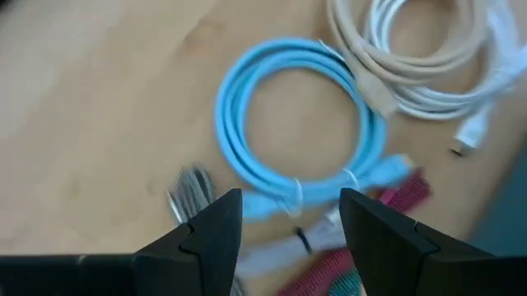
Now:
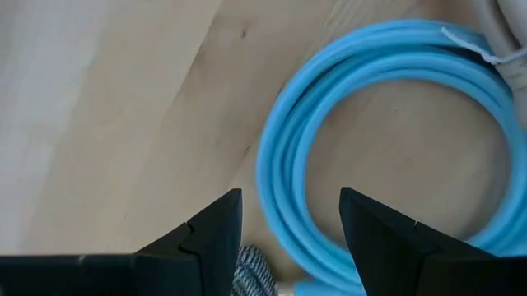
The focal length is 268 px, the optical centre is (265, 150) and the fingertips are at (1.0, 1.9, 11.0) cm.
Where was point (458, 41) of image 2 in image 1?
[325, 46]
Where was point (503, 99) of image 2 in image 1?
[351, 81]
